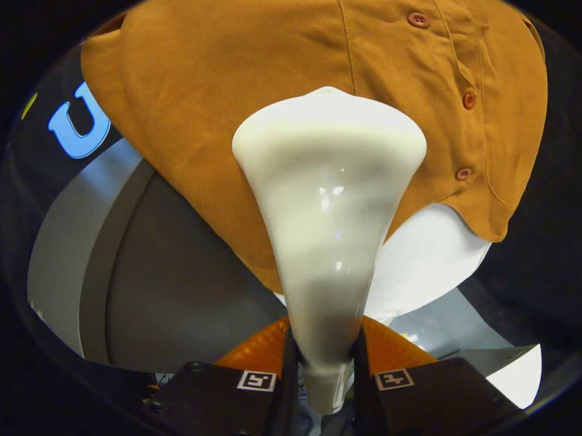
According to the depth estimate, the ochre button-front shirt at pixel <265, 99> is 11 centimeters from the camera.
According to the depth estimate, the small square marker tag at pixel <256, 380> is 6 centimeters from the camera.
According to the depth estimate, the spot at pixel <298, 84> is 10 centimeters from the camera.
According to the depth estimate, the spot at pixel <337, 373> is 10 centimeters from the camera.
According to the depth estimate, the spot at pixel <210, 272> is 17 centimeters from the camera.
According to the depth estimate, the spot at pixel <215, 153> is 12 centimeters from the camera.
